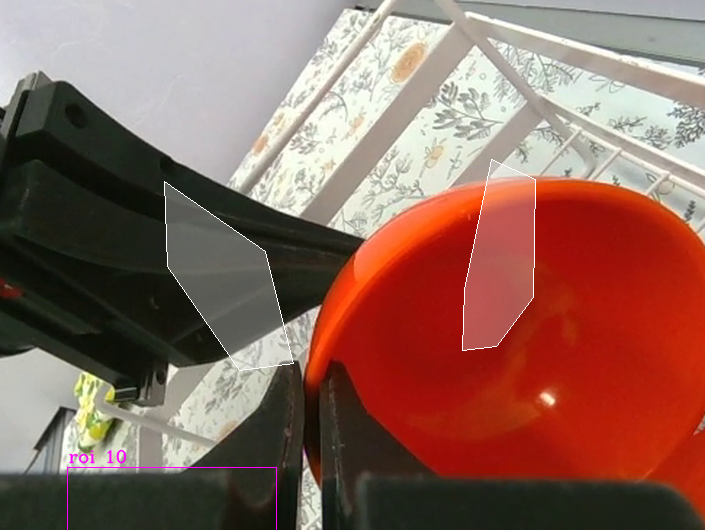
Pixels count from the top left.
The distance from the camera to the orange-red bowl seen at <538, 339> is 7.1 inches.
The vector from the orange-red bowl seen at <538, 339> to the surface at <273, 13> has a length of 25.5 inches.
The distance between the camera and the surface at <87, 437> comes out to 24.5 inches.
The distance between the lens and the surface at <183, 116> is 28.6 inches.
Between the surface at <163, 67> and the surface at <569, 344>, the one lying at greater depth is the surface at <163, 67>.
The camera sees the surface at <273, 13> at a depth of 28.1 inches.
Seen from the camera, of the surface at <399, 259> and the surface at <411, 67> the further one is the surface at <411, 67>.
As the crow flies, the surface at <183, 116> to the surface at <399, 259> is 26.5 inches.
